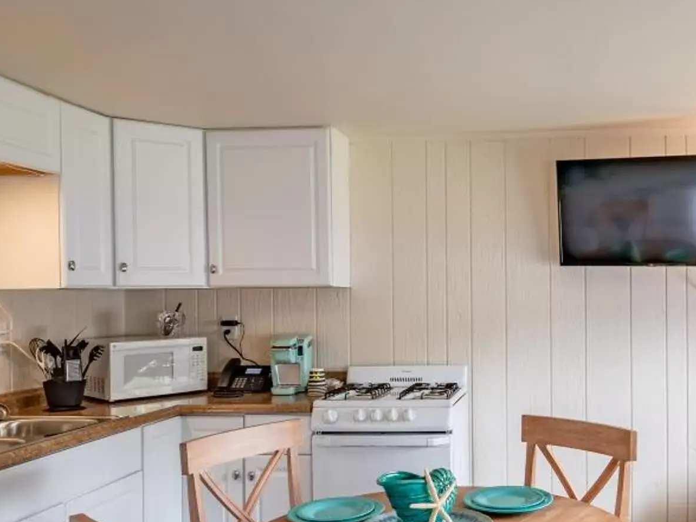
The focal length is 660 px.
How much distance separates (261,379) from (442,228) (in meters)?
1.25

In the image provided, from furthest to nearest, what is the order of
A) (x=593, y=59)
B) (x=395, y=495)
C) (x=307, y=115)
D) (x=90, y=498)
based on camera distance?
(x=307, y=115), (x=90, y=498), (x=593, y=59), (x=395, y=495)

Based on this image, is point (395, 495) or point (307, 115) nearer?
point (395, 495)

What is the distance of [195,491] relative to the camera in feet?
7.02

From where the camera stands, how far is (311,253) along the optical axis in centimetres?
351

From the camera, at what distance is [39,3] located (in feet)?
7.31

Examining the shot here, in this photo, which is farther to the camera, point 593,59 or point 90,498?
point 90,498

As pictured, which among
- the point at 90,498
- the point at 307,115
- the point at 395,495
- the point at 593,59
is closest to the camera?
the point at 395,495

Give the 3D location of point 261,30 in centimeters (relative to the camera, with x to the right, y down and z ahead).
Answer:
(-23, -73, 232)

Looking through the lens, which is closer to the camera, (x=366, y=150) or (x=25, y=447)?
(x=25, y=447)

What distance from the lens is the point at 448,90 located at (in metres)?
2.83

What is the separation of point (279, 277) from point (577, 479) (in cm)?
189

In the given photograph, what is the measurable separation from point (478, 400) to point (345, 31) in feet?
6.72

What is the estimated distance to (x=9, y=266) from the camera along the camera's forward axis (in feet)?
10.8

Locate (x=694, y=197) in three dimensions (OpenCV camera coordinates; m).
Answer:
(1.74, -0.32, 3.01)

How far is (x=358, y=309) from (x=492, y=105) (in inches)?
53.1

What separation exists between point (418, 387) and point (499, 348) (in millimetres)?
491

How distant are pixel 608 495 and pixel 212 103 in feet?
8.98

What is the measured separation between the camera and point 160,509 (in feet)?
10.5

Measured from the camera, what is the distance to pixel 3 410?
10.3ft

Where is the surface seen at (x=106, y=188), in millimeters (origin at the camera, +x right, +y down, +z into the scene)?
(-1031, -315, 3464)

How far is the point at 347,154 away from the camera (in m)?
3.74

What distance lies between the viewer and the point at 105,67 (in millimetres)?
2784
